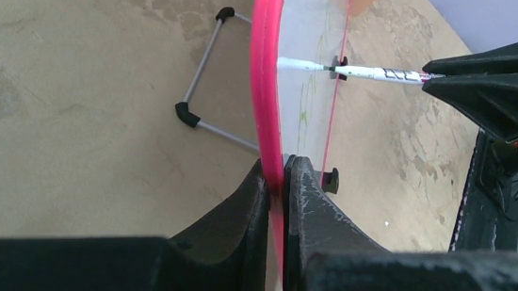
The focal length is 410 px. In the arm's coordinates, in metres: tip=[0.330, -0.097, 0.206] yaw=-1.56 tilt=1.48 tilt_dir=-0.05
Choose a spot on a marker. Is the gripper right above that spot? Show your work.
Marker: at (380, 73)
Spot straight below the gripper: (132, 272)
Error right in the picture: about 0.111 m
Error up in the picture: about 0.131 m
Picture right, in the arm's axes = (cos(yaw), sin(yaw)) = (cos(-1.56), sin(-1.56)) = (0.011, -1.000)
Picture up, in the arm's axes = (-sin(yaw), cos(yaw)) = (1.000, 0.011)
Move = error right * picture right + error up * picture up = 0.111 * (0.011, -1.000) + 0.131 * (1.000, 0.011) = (0.132, -0.110) m
Goal = tip + move = (0.330, -0.097) + (0.132, -0.110) = (0.462, -0.207) m
Distance to move = sqrt(0.132^2 + (-0.110)^2) = 0.172 m
Lined up (within 0.02 m)? 0.172 >= 0.02, so no
